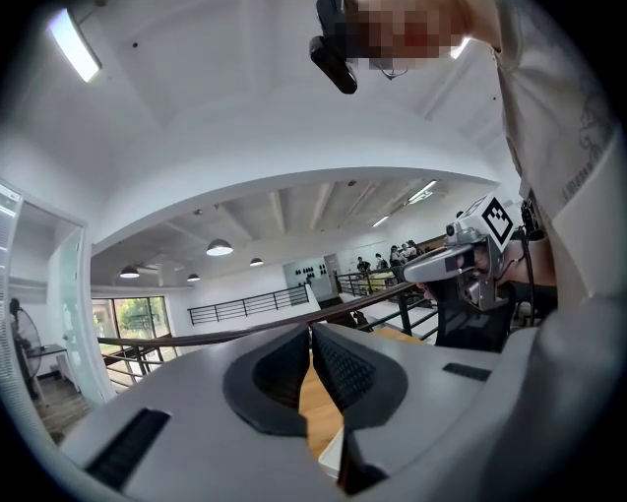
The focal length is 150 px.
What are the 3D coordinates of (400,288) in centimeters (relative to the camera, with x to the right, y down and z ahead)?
(73.6, 32.2, 114.3)

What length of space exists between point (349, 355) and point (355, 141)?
5.911ft

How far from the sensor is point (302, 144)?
124.0cm

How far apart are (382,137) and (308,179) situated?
3.496 ft

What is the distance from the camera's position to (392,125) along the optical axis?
1427 millimetres

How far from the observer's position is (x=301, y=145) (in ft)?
4.063

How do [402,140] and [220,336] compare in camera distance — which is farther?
[402,140]

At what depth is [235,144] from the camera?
3.790 feet

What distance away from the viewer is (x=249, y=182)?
113.6cm

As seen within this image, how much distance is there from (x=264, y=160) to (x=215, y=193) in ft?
1.697

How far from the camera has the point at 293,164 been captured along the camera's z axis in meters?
1.203

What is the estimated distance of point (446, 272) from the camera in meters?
0.159

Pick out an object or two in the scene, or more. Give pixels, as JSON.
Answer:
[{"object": "box", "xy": [332, 455]}]

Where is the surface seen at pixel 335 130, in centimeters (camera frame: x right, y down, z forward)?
(23.1, -126.5, 130.1)

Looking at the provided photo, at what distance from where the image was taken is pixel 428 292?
0.654ft

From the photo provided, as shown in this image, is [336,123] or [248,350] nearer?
[248,350]

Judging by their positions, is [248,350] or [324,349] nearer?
[248,350]

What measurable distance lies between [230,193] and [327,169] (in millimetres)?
897
